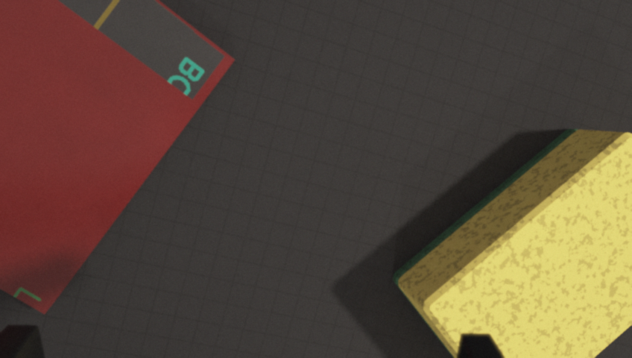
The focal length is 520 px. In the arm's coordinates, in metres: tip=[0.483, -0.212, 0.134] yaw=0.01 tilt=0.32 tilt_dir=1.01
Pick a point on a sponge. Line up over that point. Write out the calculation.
Sponge: at (537, 256)
Going straight down, the gripper lands at: (231, 227)
Offset right in the picture ≈ 0.121 m
Offset up in the picture ≈ -0.006 m
Picture right, in the arm's axes = (cos(yaw), sin(yaw)) = (cos(0.01), sin(0.01)) = (1.000, 0.010)
Picture up, in the arm's axes = (-sin(yaw), cos(yaw)) = (-0.010, 1.000)
Move = offset right × picture right + offset up × picture up = 0.121 × (1.000, 0.010) + (-0.006) × (-0.010, 1.000) = (0.121, -0.005) m
New position = tip + move = (0.483, -0.212) + (0.121, -0.005) = (0.604, -0.217) m
Distance to move = √(0.121² + (-0.005)²) = 0.121 m
Lined up to begin with (within 0.02 m)? 0.121 ≥ 0.02, so no
